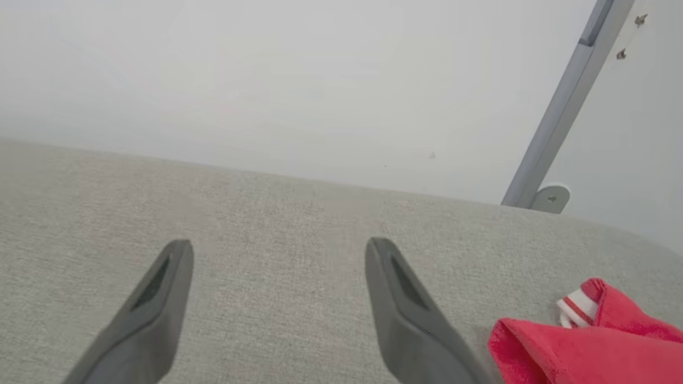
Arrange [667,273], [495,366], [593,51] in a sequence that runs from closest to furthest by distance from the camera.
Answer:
[495,366] → [667,273] → [593,51]

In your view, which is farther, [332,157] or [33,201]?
[332,157]

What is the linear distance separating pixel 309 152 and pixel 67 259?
32.2cm

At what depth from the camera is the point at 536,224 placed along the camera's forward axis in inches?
15.73

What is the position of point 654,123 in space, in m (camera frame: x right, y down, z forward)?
(0.375, -0.084, 0.569)

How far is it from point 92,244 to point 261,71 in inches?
10.79

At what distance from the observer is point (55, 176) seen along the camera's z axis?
1.129 ft

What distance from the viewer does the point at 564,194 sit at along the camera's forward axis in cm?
62.8

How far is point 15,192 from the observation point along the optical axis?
0.319m

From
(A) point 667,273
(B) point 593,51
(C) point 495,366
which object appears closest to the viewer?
(C) point 495,366

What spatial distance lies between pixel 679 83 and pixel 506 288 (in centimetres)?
39.5

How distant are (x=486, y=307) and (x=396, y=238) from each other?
80mm

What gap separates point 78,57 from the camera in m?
0.452

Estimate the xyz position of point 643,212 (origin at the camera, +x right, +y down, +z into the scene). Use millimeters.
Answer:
(412, 27, 654)

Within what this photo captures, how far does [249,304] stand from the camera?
0.267 meters

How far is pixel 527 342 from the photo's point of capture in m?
0.235

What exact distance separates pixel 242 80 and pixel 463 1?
0.806 feet

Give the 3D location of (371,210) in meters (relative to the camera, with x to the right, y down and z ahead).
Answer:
(0.024, 0.015, 0.371)

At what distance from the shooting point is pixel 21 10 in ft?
1.372

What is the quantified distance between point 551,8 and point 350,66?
206 millimetres

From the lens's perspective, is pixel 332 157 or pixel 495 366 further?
pixel 332 157

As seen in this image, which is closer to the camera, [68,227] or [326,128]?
[68,227]

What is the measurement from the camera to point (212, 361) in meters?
0.233
